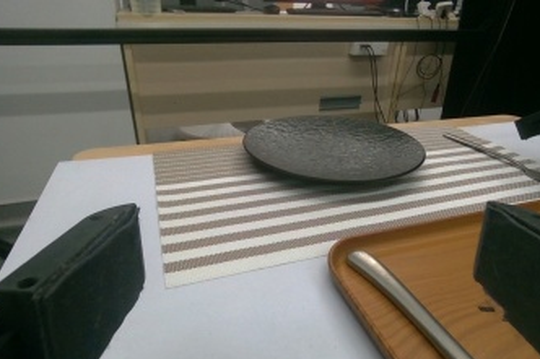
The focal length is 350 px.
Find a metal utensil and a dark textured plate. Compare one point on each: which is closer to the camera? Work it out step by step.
Metal utensil: pixel (361, 263), depth ≈ 24.3 cm
Dark textured plate: pixel (340, 150), depth ≈ 43.3 cm
Comparison: 24.3 < 43.3
Closer: metal utensil
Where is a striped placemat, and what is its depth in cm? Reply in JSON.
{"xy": [249, 220], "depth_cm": 30.3}
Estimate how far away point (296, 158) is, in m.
0.39
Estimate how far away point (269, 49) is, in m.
1.42
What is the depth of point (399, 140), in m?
0.43
